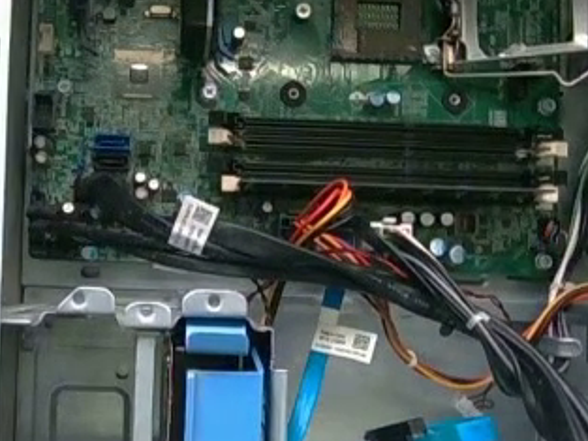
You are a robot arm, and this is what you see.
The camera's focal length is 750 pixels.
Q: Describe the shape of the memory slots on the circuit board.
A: They are long, narrow and straight.
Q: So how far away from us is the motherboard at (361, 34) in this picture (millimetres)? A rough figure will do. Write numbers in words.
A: Three hundred fifty-seven millimetres
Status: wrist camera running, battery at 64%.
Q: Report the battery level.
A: 64%
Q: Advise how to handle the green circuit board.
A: Hold it by its edges
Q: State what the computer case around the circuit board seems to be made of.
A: It seems to be made of sheet metal.
